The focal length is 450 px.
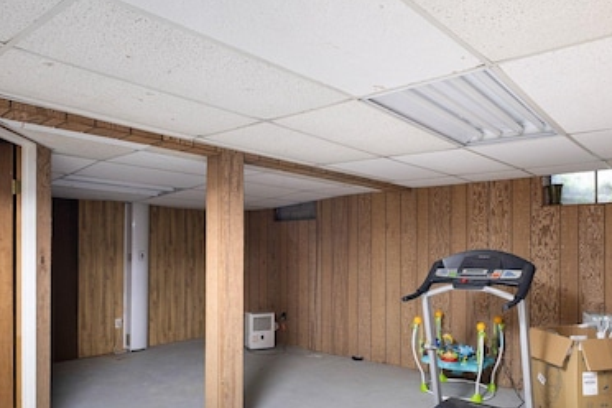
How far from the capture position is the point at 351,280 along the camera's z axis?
5.55 metres

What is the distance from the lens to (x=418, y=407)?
3606mm

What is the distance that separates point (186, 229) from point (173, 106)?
4678mm

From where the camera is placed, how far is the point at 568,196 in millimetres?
4108

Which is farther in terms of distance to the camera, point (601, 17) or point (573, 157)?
point (573, 157)

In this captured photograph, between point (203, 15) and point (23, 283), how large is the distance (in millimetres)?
2293

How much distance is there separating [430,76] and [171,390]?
3.64 metres

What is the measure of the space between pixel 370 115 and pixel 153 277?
189 inches

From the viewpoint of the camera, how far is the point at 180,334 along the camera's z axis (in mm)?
6429

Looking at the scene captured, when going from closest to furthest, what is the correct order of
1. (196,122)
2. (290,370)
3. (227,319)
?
1. (196,122)
2. (227,319)
3. (290,370)

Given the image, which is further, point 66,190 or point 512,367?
point 66,190

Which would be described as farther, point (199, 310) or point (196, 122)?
point (199, 310)

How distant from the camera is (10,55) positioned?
173 cm

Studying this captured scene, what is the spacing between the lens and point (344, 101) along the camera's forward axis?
7.20ft

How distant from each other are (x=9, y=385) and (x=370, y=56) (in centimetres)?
289

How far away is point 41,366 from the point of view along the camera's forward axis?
290cm

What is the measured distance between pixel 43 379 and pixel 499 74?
3.20 m

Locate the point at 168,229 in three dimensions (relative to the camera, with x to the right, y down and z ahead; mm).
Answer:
(-1968, 397, 6524)

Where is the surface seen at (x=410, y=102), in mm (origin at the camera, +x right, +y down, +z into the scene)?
(506, -474, 2244)

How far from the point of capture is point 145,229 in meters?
6.12

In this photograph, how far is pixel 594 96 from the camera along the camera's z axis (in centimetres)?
206

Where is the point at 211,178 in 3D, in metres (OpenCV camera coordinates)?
(-0.66, -0.16, 3.25)

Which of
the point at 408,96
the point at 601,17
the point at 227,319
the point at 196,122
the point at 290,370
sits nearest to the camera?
the point at 601,17
